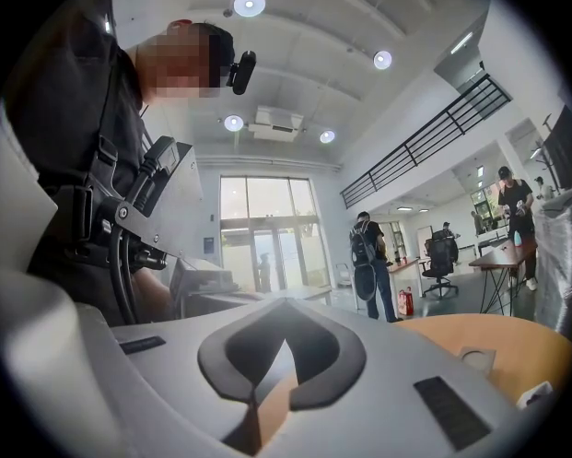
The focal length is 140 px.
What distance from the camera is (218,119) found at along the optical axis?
454.5cm

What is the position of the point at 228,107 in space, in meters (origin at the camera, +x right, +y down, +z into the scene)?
(-2.285, -4.823, 4.211)

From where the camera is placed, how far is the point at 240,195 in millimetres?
6099

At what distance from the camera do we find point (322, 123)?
18.926 feet

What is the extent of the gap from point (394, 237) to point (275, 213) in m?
8.528

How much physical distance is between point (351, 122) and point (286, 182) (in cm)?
470.1

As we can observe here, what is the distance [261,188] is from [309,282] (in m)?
5.017

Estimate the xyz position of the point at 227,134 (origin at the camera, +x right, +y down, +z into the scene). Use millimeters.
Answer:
(-2726, -4359, 5364)

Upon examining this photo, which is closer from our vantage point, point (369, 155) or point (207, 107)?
point (207, 107)

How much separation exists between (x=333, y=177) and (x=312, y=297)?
7547 millimetres

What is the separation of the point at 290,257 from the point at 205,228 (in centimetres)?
378.2

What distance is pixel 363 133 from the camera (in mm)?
5459

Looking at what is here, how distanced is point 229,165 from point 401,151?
7.376 meters

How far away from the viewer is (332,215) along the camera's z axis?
7067mm

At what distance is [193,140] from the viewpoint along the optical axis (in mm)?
5075

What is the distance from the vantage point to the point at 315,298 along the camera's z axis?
6.625 ft

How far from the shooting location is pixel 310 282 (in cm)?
620.1

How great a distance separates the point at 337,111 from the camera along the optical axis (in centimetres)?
513.1

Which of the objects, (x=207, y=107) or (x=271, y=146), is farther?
(x=271, y=146)

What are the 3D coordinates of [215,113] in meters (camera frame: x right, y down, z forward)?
(-2.856, -4.658, 4.293)

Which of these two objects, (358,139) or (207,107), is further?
(358,139)
